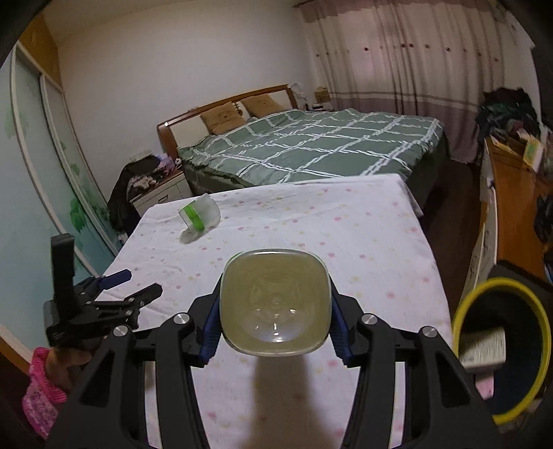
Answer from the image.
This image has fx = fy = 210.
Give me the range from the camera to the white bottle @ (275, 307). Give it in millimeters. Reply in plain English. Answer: Relative to the camera, the white bottle @ (275, 307) sits at a depth of 87 mm.
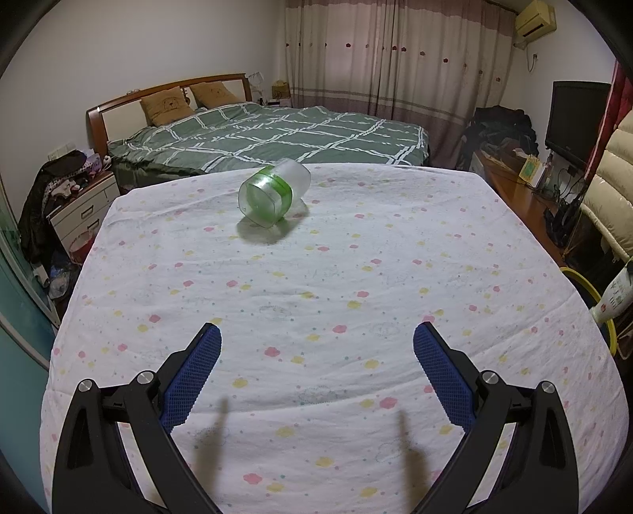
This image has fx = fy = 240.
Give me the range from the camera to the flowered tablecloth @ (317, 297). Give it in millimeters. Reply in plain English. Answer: Relative to the camera, the flowered tablecloth @ (317, 297) sits at a depth of 183 mm.
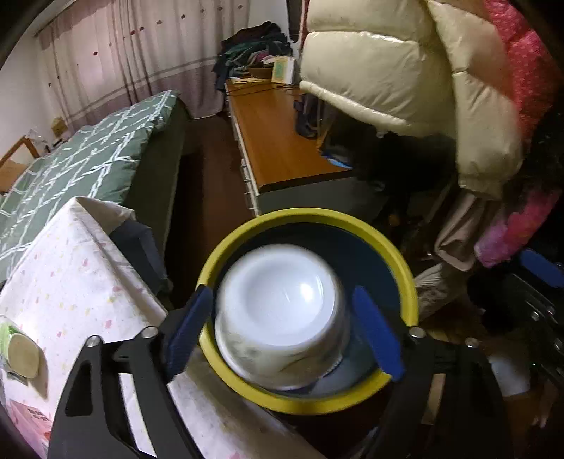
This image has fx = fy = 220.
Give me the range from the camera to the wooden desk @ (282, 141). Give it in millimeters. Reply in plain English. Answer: Relative to the camera, the wooden desk @ (282, 141) sits at a depth of 646 mm.
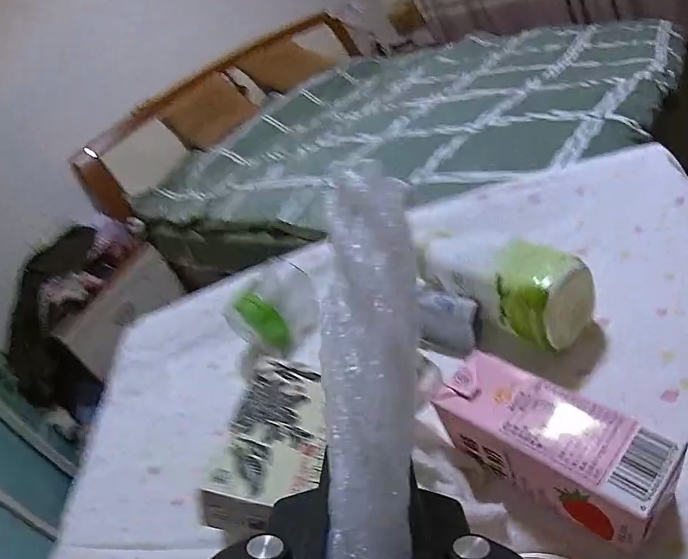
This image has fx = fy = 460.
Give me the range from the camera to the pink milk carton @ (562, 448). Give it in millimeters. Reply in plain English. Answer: Relative to the camera, the pink milk carton @ (562, 448) sits at a depth of 161 mm.
